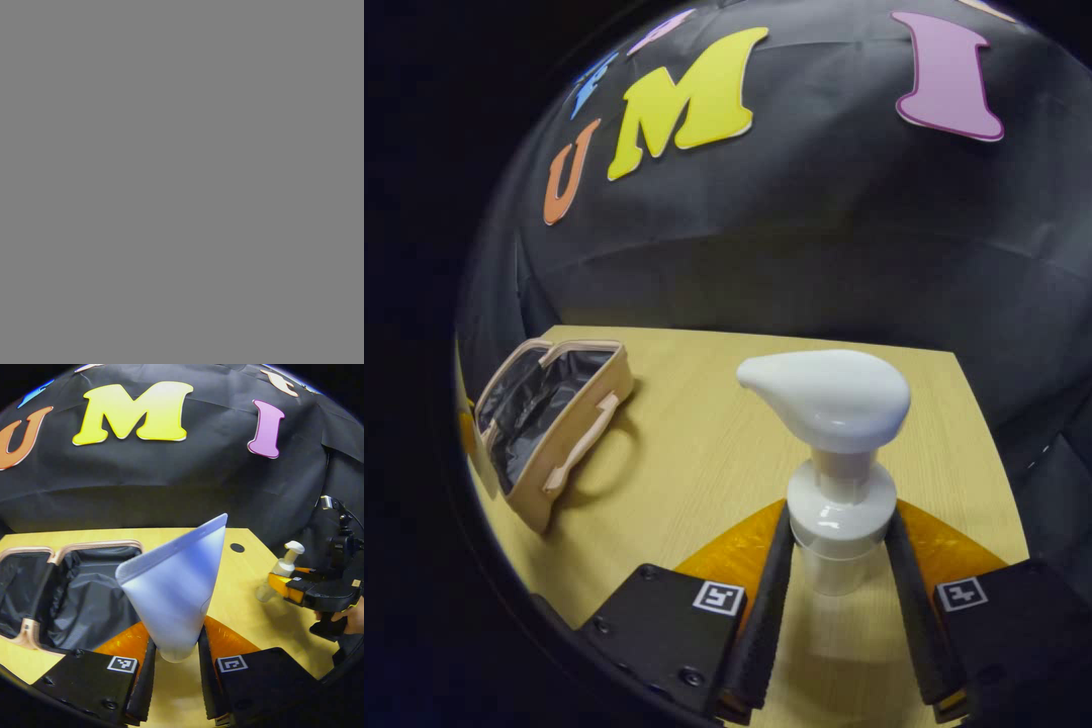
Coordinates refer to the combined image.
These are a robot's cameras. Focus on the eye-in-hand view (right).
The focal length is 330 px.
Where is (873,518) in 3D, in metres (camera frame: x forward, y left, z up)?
(0.098, -0.048, -0.062)

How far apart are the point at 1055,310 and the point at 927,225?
0.313 m

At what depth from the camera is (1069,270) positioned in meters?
0.329

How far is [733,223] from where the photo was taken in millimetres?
531

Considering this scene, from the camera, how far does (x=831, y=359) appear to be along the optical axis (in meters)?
0.091

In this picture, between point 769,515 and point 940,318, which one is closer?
point 769,515

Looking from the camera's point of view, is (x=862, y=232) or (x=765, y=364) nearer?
(x=765, y=364)

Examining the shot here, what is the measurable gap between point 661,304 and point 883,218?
460mm

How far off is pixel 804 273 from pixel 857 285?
0.311 ft

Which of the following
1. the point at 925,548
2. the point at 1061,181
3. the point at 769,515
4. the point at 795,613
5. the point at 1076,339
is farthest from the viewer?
the point at 1076,339

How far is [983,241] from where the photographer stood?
389 mm

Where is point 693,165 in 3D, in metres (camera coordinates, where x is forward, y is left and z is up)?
(0.498, 0.096, 0.394)

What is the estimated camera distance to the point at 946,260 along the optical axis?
432 mm

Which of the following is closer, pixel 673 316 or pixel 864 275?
pixel 864 275

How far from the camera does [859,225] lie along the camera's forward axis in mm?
459

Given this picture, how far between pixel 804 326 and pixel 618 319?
435mm

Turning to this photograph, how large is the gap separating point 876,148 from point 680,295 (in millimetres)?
464

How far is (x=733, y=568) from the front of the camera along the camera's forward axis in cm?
8.8

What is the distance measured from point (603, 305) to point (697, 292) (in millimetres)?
254

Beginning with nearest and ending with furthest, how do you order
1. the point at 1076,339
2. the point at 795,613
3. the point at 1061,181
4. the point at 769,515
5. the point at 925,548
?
1. the point at 925,548
2. the point at 769,515
3. the point at 795,613
4. the point at 1061,181
5. the point at 1076,339

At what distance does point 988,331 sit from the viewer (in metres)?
0.463

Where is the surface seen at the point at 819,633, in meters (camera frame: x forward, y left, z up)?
(0.161, -0.045, -0.225)

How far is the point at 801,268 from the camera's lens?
0.538 meters
